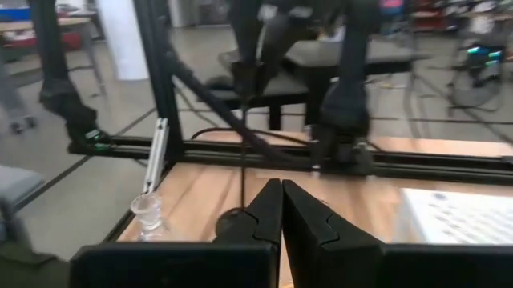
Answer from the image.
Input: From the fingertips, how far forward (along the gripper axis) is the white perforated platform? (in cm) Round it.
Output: 9 cm from the fingertips.
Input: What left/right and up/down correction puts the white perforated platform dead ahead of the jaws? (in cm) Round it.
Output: It needs 15 cm to the right and 8 cm down.
